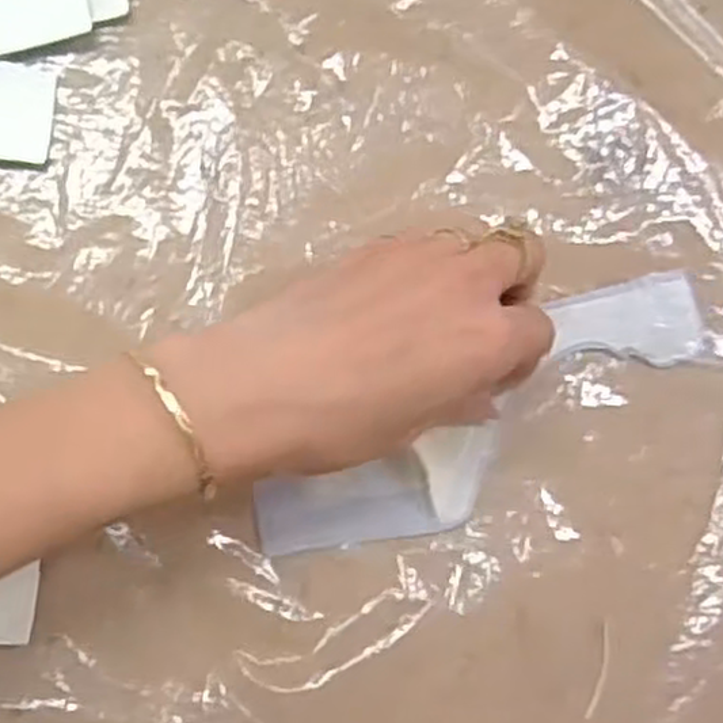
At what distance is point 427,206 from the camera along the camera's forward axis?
1.230ft

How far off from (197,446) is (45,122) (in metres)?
0.158

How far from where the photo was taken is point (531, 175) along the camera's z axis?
0.387 m

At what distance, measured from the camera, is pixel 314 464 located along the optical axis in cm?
28.9

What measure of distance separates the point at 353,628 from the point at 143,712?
3.24 inches

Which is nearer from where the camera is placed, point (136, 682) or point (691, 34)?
point (136, 682)

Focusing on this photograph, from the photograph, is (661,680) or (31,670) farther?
(661,680)

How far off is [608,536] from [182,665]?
171 mm

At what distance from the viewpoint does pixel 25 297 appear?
340 mm

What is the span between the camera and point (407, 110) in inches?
14.90

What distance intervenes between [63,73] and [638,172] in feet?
0.740

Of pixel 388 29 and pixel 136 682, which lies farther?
pixel 388 29

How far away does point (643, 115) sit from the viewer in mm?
400

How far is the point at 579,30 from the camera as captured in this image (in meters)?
0.402

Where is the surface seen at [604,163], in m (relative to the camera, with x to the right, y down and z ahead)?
(0.095, -0.078, 0.396)

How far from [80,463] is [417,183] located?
7.17 inches

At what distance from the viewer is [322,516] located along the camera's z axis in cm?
36.0

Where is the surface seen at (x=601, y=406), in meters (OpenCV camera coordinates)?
(0.092, 0.018, 0.386)

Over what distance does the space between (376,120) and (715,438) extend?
0.182 meters

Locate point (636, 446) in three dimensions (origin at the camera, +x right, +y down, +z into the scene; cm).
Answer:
(10.7, 3.4, 39.1)

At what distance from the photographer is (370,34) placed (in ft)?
1.237
